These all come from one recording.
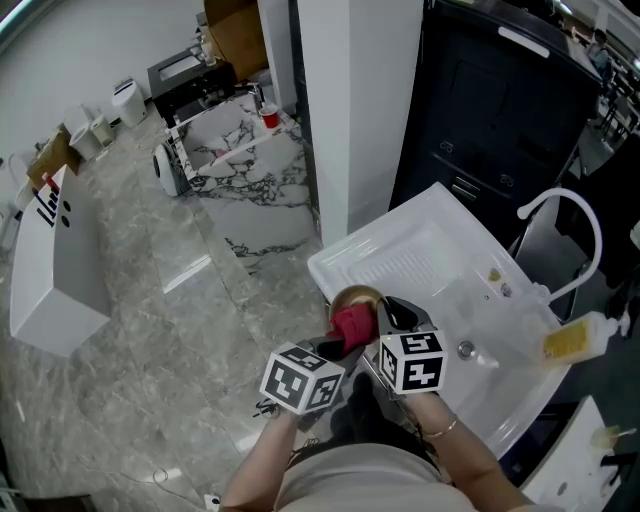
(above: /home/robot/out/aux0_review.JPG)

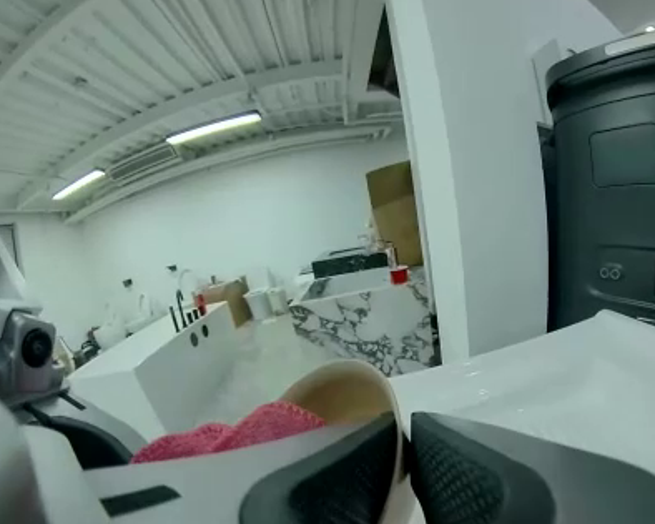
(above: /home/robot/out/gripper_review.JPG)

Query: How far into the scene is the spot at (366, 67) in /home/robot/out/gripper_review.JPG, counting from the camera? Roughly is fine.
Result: About 2.4 m.
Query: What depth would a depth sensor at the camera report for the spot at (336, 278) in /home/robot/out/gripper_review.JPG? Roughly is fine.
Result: About 1.3 m.
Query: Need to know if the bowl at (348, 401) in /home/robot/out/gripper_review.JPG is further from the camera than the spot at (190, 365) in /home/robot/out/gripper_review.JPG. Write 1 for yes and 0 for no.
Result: 0
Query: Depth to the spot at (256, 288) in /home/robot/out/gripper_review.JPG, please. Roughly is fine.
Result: About 4.7 m.
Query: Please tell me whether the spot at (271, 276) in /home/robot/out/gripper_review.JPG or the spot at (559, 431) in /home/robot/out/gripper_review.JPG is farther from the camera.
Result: The spot at (271, 276) in /home/robot/out/gripper_review.JPG.
